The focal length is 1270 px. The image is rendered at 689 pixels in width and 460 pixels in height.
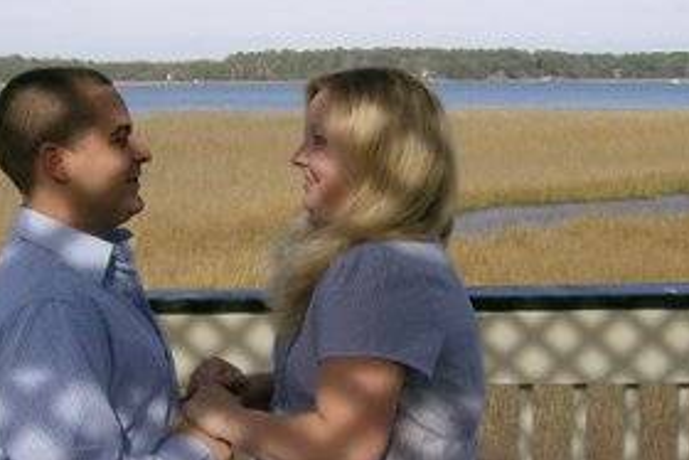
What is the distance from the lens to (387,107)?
1.54 m

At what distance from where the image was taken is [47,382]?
52.3 inches

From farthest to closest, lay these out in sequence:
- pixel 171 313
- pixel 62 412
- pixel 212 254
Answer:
pixel 212 254
pixel 171 313
pixel 62 412

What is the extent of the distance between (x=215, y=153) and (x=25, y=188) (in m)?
24.4

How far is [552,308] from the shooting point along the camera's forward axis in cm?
320

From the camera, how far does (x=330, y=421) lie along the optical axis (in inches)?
57.9

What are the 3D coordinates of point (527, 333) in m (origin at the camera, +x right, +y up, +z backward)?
(0.46, -0.26, -3.21)

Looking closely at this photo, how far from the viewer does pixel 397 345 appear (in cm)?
147

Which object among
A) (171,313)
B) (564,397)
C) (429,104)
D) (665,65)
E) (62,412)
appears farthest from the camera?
(665,65)

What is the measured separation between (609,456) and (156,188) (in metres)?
14.5

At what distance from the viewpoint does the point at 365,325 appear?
57.7 inches

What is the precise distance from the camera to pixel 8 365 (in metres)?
1.35

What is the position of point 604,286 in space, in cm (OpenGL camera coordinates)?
(67, -14, -332)

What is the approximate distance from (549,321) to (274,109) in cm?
3110

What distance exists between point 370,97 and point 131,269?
368mm

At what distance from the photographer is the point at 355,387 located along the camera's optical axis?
1471mm

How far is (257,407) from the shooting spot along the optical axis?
186cm

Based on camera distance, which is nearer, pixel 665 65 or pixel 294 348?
pixel 294 348

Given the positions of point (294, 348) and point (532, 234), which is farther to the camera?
point (532, 234)

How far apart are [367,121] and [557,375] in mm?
1833

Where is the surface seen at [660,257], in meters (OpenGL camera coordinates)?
(4.11, -0.35, -16.79)

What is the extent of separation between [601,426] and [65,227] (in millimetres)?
7460

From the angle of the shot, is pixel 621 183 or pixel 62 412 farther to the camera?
pixel 621 183
